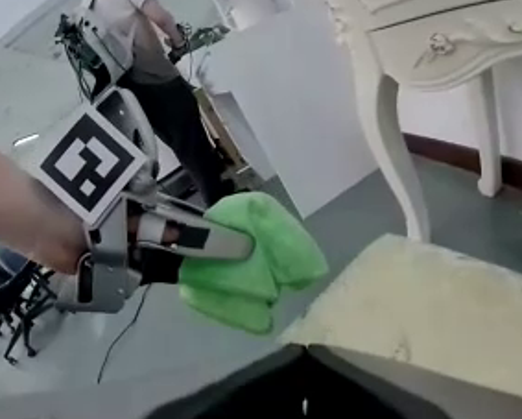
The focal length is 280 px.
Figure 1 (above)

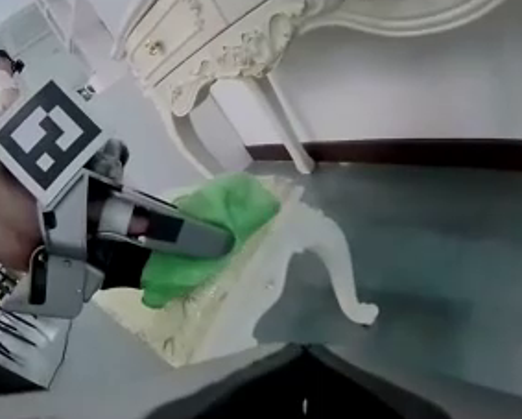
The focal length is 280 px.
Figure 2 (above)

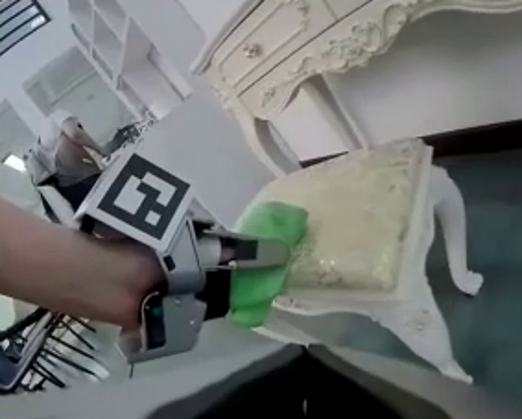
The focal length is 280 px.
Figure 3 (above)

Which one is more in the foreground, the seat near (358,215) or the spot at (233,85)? seat near (358,215)
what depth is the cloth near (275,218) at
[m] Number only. 0.318
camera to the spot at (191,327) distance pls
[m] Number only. 0.221
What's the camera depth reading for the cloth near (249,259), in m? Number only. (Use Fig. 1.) 0.275
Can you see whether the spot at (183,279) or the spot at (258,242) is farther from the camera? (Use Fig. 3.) spot at (258,242)
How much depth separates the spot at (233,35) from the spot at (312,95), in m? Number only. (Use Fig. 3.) 0.432
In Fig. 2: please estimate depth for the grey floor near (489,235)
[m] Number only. 0.524
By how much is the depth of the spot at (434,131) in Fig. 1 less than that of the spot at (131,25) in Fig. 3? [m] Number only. 0.331
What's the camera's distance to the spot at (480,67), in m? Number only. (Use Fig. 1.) 0.232
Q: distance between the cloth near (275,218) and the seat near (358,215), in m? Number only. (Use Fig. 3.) 0.095
